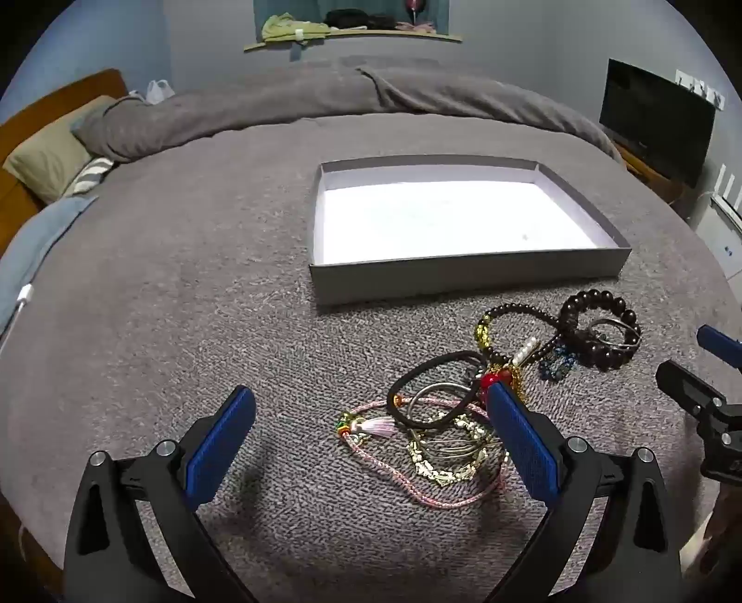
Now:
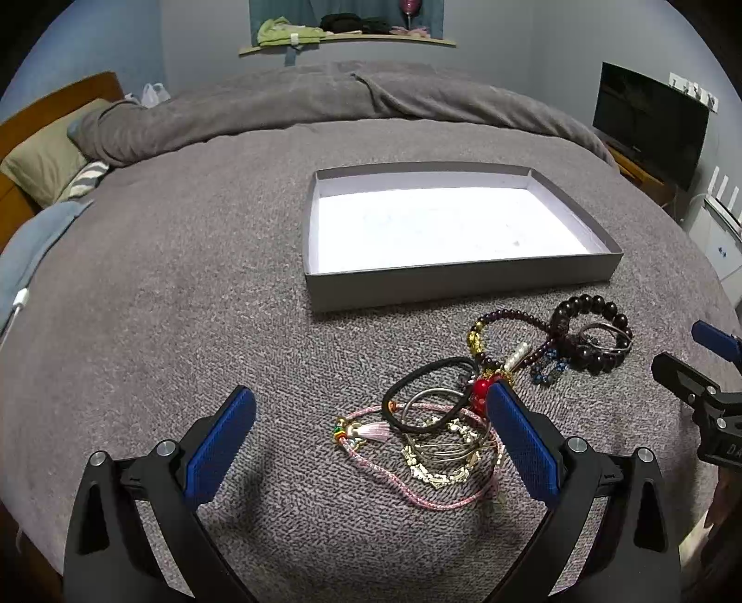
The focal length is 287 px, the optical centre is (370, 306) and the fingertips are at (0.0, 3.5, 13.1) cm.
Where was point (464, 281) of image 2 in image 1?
[472, 274]
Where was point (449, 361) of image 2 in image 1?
[456, 355]
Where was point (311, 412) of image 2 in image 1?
[315, 406]
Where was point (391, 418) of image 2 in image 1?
[396, 413]
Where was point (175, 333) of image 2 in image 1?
[179, 326]
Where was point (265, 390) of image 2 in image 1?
[268, 383]
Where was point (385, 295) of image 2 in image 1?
[391, 288]
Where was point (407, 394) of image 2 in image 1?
[413, 388]
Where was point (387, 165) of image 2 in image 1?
[394, 158]
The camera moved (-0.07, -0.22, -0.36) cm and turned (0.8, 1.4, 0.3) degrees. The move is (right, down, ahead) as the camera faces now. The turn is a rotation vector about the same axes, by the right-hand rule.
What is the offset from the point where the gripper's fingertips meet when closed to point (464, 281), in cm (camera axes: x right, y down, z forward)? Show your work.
Same point in image 1: (472, 274)
Lens distortion: small
With the camera's turn undone = (472, 274) rotated by (-0.8, -1.4, -0.3) degrees = (464, 278)
Parallax in y = 278 - 281 = -3 px, too small to triangulate
Depth by eye ≈ 18.8 cm
Right of the camera ≈ 6.4 cm
Down from the camera ≈ -1.7 cm
From the fingertips = (right, down, depth) - fingertips = (6.4, -1.7, 18.8) - (0.0, 3.5, 13.1) = (6.4, -5.2, 5.7) cm
Would the fingertips close on that exact spot? no
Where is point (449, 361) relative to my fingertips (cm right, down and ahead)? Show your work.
Same point in image 1: (456, 355)
Lens distortion: small
With the camera's turn undone = (456, 355) rotated by (-0.8, -1.4, -0.3) degrees = (449, 358)
Parallax in y = 358 - 361 = -3 px, too small to triangulate
Depth by eye ≈ 16.8 cm
Right of the camera ≈ 4.8 cm
Down from the camera ≈ 3.3 cm
From the fingertips = (right, down, depth) - fingertips = (4.8, 3.3, 16.8) - (0.0, 3.5, 13.1) = (4.8, -0.2, 3.7) cm
Would the fingertips close on that exact spot? no
